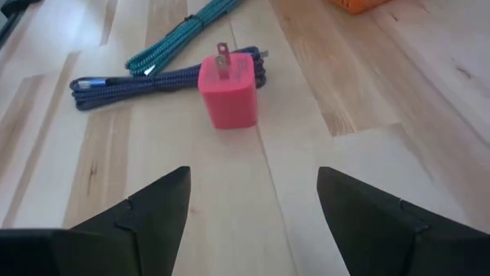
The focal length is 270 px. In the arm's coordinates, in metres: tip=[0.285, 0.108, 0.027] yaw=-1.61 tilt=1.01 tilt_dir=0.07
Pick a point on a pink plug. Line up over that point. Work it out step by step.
Pink plug: at (226, 77)
Spot straight below the gripper: (263, 214)
Error right in the image ≈ -0.015 m
Error up in the image ≈ 0.073 m
Image right, in the arm's axes = (cos(yaw), sin(yaw)) = (cos(-1.61), sin(-1.61)) = (-0.039, -0.999)
Image up, in the arm's axes = (-sin(yaw), cos(yaw)) = (0.999, -0.039)
Move = error right · image right + error up · image up = -0.015 · (-0.039, -0.999) + 0.073 · (0.999, -0.039) = (0.074, 0.012) m
Target = tip + move = (0.285, 0.108) + (0.074, 0.012) = (0.359, 0.120) m
Distance to move = √(0.074² + 0.012²) = 0.075 m
Lined up to begin with (within 0.02 m)? 0.075 ≥ 0.02, so no
